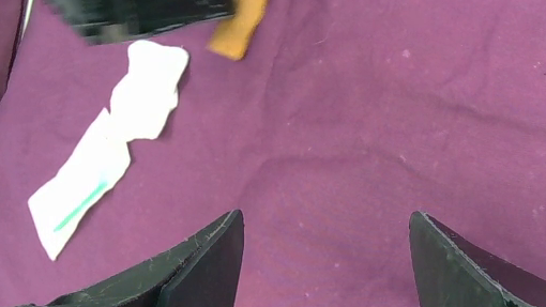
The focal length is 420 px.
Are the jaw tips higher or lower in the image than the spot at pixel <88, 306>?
higher
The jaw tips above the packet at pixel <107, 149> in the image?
no
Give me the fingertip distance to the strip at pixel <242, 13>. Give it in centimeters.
18.0 cm
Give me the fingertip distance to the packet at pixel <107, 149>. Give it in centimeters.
25.2 cm
